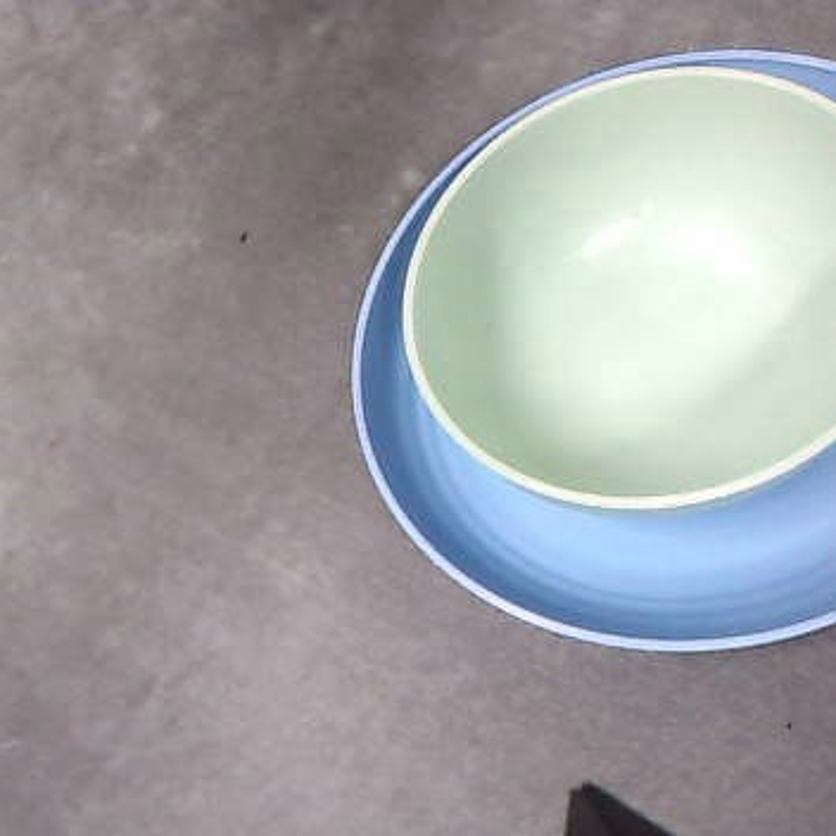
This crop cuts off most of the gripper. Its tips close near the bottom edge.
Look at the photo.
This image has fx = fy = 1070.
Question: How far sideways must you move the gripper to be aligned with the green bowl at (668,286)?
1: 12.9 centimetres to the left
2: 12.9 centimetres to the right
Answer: 2

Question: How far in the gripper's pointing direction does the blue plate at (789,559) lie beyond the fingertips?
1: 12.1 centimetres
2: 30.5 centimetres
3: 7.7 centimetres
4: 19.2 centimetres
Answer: 4

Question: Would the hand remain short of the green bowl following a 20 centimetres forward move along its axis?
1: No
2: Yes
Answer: 2

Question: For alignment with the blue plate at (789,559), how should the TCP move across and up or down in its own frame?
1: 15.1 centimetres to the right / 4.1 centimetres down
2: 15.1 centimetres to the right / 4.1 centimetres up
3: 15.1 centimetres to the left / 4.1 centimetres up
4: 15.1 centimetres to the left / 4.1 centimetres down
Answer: 1

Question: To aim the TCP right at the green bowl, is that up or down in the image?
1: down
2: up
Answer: 2

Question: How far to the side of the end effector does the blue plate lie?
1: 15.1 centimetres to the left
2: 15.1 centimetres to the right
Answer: 2

